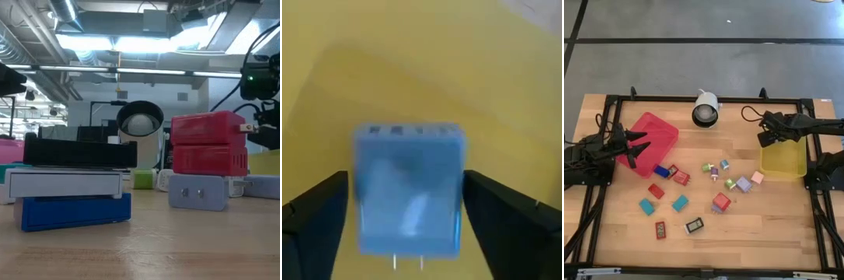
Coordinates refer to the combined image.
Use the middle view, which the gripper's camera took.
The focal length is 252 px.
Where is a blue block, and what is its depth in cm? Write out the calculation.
Pixel: (407, 189)
Endpoints: (356, 191), (461, 191)
Apparent size = 461 - 356 = 105 px
Physical size ≈ 4.0 cm
Depth = focal length * physical size / apparent size = 252 * 4.0 / 105 = 9.6 cm
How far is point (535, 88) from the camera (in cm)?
16.0
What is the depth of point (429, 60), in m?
0.145
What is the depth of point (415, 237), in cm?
9.8
